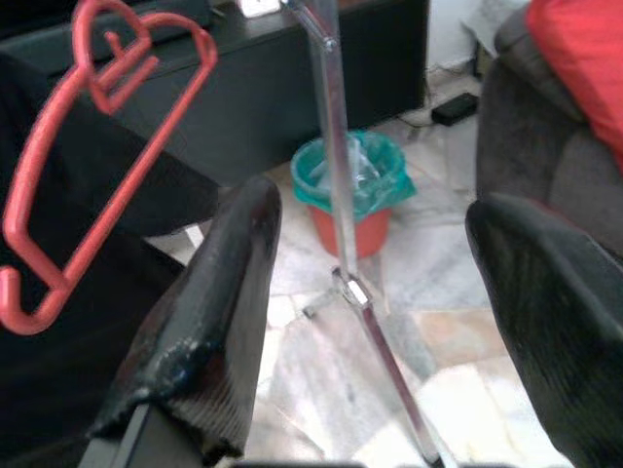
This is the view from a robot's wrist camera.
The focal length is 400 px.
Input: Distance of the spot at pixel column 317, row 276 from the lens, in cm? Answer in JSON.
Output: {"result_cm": 90}
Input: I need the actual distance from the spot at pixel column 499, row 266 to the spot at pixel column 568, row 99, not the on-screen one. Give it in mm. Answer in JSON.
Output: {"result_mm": 672}
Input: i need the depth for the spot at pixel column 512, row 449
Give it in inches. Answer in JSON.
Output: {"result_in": 25}
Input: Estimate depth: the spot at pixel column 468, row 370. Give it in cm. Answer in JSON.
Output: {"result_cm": 73}
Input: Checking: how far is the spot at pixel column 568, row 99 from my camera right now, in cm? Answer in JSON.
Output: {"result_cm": 61}
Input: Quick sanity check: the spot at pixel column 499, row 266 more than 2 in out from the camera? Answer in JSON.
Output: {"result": true}
